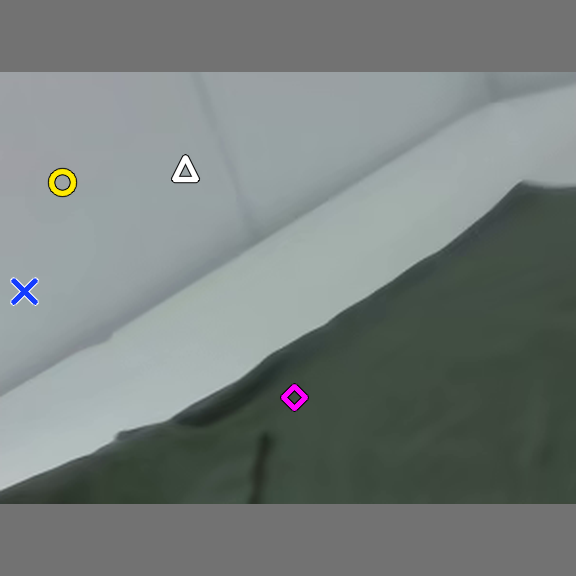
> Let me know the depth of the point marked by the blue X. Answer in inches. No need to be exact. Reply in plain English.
The point marked by the blue X sits 40 inches from the camera.
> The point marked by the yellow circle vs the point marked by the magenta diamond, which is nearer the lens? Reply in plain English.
Of the point marked by the yellow circle and the point marked by the magenta diamond, the shallower in depth is the point marked by the magenta diamond.
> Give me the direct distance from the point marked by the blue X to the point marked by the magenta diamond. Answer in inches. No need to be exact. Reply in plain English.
From the point marked by the blue X to the point marked by the magenta diamond it is 16 inches.
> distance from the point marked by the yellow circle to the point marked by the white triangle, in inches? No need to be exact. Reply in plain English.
distance from the point marked by the yellow circle to the point marked by the white triangle is roughly 5 inches
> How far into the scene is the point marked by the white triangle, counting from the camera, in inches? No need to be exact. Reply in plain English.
The camera is separated from the point marked by the white triangle by 45 inches.
